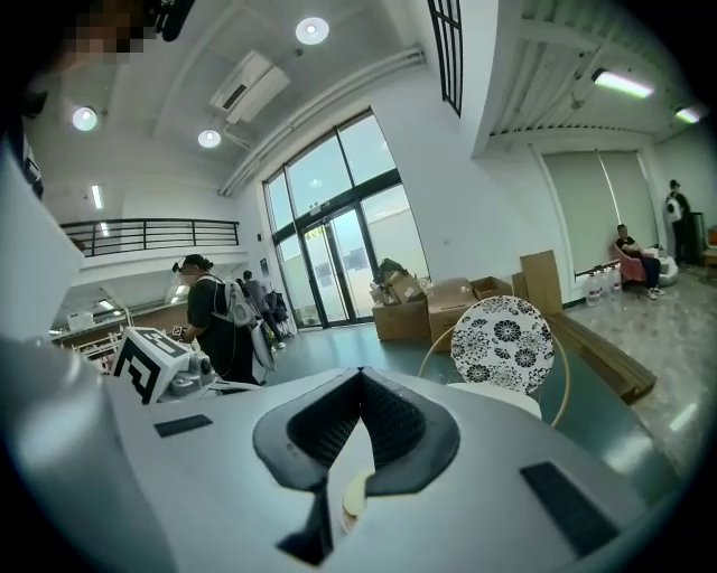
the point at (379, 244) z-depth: 3.14 metres.
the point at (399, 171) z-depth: 2.55 metres.
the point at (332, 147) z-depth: 3.11 metres.
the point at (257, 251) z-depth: 3.96 metres.
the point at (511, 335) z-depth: 0.49 metres.
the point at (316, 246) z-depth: 3.68 metres.
